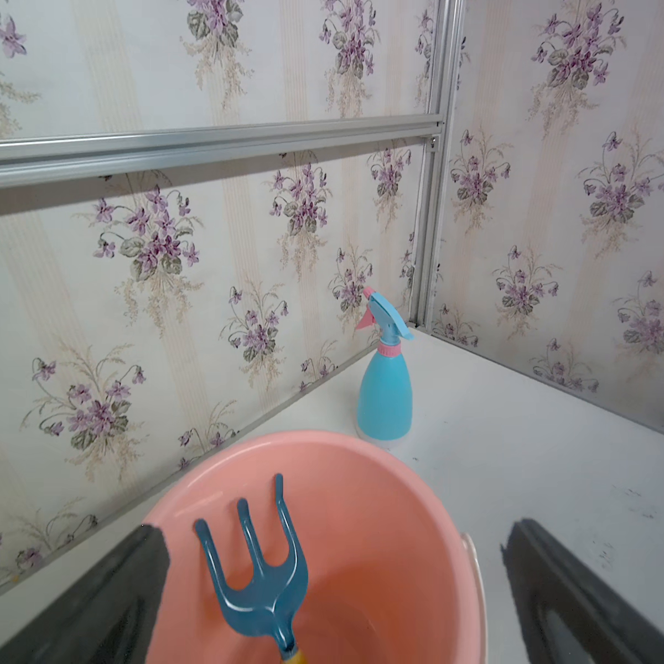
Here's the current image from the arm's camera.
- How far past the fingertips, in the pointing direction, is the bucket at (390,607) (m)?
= 0.120
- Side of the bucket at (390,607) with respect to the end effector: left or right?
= right
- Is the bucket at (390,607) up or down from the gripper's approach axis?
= down
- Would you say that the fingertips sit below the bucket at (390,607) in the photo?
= no
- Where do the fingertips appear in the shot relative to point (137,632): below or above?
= above
